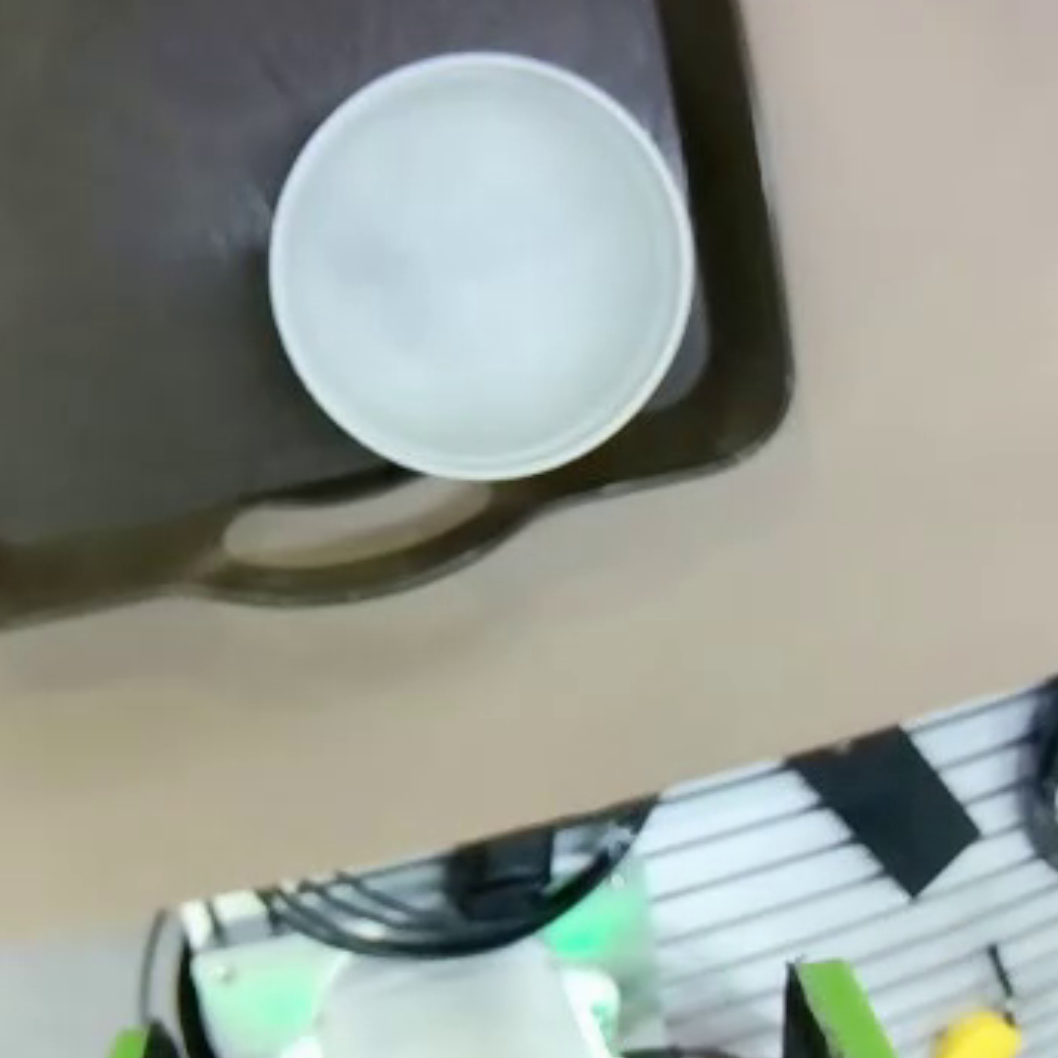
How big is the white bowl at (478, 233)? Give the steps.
Actual span ≈ 12.3 cm
Opposite edges: (270, 267), (692, 267)
Span in pixels = 692 − 270 = 422 px
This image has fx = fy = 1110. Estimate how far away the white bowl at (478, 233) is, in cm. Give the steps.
Distance = focal length × actual span ÷ span in pixels = 1110 × 12.3 ÷ 422 = 32.4 cm
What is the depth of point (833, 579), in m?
0.418
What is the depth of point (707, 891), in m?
0.610
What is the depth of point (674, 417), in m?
0.360
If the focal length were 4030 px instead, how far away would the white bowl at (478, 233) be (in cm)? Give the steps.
Distance = focal length × actual span ÷ span in pixels = 4030 × 12.3 ÷ 422 = 117.5 cm
